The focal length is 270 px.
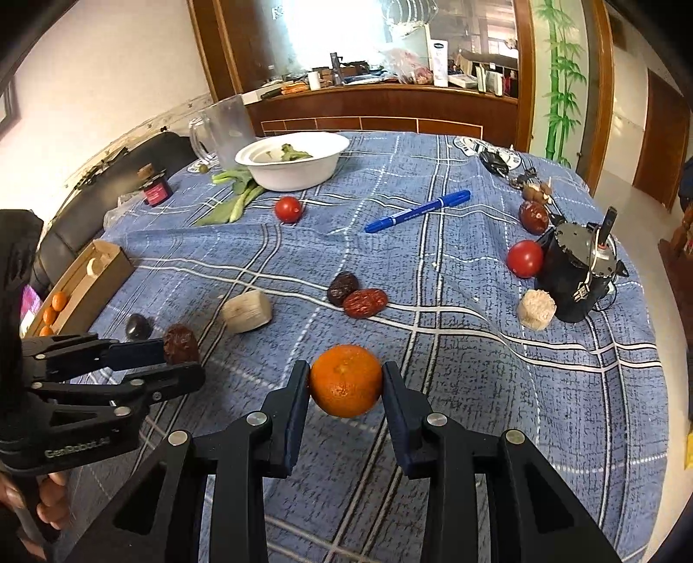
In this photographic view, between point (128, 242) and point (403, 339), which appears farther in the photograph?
point (128, 242)

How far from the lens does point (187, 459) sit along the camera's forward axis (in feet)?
0.178

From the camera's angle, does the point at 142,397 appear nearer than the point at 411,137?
Yes

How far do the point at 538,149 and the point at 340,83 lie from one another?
0.766m

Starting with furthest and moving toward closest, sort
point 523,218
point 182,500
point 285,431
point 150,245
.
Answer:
point 150,245, point 523,218, point 285,431, point 182,500

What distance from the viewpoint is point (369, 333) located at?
0.173m

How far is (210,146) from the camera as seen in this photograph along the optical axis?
0.389 m

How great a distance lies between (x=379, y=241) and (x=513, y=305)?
4.71 inches

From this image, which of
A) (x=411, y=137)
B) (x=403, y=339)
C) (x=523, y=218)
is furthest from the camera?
(x=411, y=137)

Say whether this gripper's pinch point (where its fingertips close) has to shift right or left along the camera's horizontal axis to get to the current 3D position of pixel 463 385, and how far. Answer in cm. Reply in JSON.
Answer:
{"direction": "right", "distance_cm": 6.8}

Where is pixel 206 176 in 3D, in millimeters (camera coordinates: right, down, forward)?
(-287, -259, 467)

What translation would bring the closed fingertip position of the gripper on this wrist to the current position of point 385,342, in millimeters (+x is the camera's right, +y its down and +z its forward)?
(26, -8, 38)

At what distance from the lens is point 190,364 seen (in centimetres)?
13.4

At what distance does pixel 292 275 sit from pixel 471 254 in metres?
0.153

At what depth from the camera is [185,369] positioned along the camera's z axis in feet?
0.426

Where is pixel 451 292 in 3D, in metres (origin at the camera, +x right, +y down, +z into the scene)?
(0.073, -0.004, 0.167)

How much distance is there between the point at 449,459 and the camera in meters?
0.057

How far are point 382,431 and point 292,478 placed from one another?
5.6 centimetres

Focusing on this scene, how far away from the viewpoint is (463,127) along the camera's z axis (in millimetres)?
612

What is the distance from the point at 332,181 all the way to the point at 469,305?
245 mm

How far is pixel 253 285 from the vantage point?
0.221 metres

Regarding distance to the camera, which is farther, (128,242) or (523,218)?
(128,242)

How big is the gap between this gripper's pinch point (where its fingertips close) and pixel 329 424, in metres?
0.035

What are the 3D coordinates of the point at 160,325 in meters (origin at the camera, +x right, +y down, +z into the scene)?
(-0.170, 0.025, 0.205)

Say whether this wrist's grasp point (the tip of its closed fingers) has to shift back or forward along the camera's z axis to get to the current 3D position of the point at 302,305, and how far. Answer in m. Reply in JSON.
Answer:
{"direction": "forward", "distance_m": 0.066}

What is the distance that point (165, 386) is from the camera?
11.2 centimetres

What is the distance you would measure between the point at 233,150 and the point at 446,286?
0.417m
